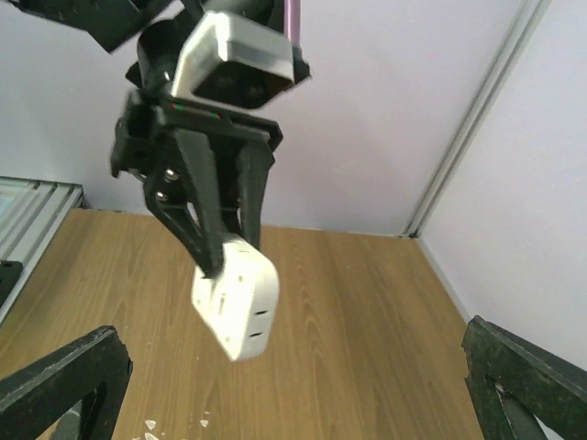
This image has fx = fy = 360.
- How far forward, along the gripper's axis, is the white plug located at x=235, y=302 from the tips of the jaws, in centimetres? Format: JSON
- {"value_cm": 7.6}
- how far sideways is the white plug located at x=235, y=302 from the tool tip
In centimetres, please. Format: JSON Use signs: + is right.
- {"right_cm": -3.1}
